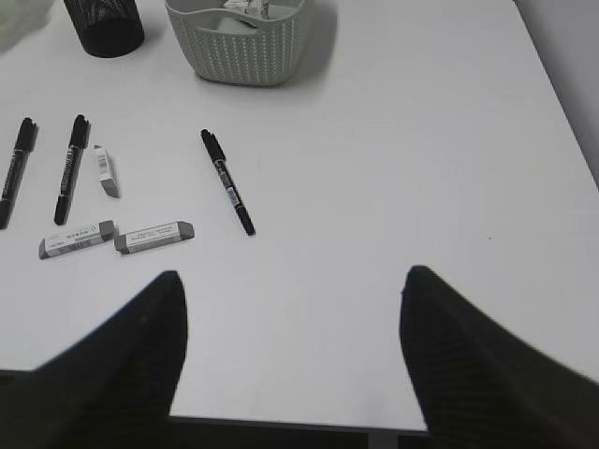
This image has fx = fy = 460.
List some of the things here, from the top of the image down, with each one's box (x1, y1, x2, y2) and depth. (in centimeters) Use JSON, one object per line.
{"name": "gray plastic basket", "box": [166, 0, 314, 86], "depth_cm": 48.0}
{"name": "black mesh pen holder", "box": [65, 0, 144, 58], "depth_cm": 54.4}
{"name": "white object", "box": [0, 0, 599, 429], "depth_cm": 48.0}
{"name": "black marker pen", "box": [54, 115, 89, 225], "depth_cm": 47.3}
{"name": "black marker pen", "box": [201, 130, 256, 236], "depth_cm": 45.2}
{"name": "white object", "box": [95, 145, 119, 198], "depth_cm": 42.6}
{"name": "white object", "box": [38, 221, 114, 259], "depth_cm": 39.0}
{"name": "white object", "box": [114, 222, 195, 253], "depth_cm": 39.5}

